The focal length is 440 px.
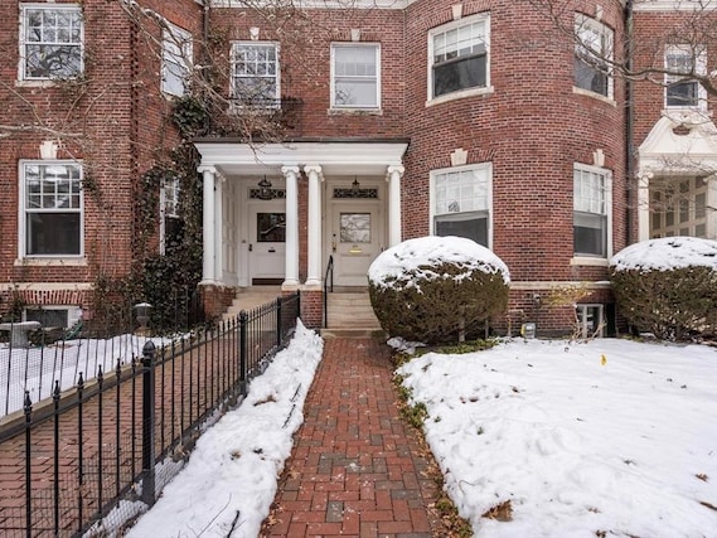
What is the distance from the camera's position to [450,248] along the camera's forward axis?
7090 mm

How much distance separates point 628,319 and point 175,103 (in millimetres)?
10834

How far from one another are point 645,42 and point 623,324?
6.34 meters

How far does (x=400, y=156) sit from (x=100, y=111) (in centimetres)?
640

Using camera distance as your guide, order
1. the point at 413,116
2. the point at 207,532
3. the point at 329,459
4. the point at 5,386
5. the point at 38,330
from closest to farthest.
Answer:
the point at 207,532
the point at 329,459
the point at 5,386
the point at 38,330
the point at 413,116

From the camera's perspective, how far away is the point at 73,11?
933 centimetres

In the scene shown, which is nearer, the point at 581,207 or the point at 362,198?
the point at 581,207

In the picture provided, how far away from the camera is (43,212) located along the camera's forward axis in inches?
367

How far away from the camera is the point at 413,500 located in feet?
10.3

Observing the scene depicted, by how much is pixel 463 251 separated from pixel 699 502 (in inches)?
186

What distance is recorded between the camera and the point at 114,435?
4.17 m

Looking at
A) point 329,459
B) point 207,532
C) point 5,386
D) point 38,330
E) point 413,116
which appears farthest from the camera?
point 413,116

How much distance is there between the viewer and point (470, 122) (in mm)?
9440

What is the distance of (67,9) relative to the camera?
932cm

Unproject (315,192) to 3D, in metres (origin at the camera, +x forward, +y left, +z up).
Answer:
(9.87, 0.96, 1.73)

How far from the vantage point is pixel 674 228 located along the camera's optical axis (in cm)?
1191

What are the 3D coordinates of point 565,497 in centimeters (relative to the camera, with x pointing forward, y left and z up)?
(279, -133, -146)

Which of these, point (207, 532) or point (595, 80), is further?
point (595, 80)

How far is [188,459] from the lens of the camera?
138 inches

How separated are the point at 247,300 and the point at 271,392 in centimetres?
548

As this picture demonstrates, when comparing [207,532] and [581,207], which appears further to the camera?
[581,207]

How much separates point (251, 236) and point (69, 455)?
8526mm

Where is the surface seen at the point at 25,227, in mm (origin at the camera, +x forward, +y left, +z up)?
(9282, 6945, 869)
